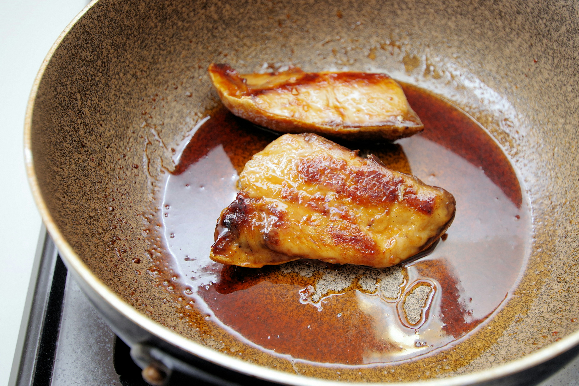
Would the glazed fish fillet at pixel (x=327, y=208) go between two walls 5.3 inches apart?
yes

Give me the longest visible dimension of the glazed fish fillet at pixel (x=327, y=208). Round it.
Measured along its longest side, the glazed fish fillet at pixel (x=327, y=208) is about 5 inches.

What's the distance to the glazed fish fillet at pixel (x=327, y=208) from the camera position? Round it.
Seen from the camera, the glazed fish fillet at pixel (x=327, y=208) lies at a depth of 10 inches.

